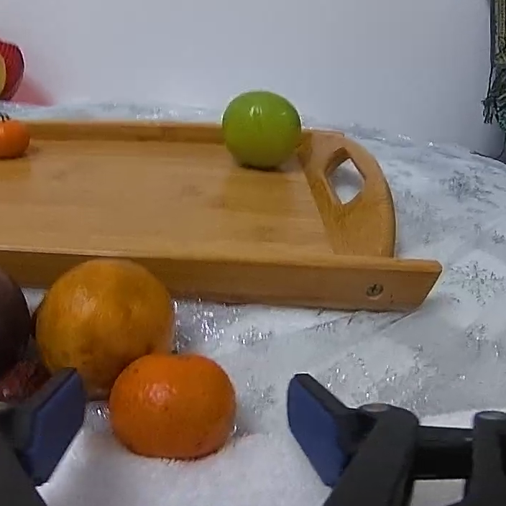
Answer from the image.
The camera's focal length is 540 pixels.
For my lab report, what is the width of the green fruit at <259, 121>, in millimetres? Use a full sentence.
The true width of the green fruit at <259, 121> is 58 millimetres.
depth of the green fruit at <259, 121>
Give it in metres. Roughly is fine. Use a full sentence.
Relative to the camera, the green fruit at <259, 121> sits at a depth of 0.38 metres.
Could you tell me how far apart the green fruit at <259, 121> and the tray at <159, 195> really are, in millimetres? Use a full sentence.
The real-world distance between the green fruit at <259, 121> and the tray at <159, 195> is approximately 96 millimetres.
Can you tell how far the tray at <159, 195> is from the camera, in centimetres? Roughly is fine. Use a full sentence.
The tray at <159, 195> appears at a camera distance of 35 centimetres.
